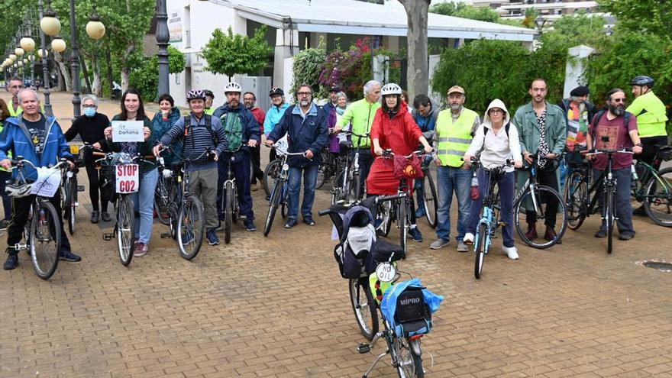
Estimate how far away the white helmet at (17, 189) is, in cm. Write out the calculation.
Edges: (5, 190), (31, 190)
Real size ≈ 26.9 cm
Size in pixels = 31 − 5 = 26 px
Focal length ≈ 680 px
Depth = focal length × real size / size in pixels = 680 × 26.9 / 26 = 703.5 cm
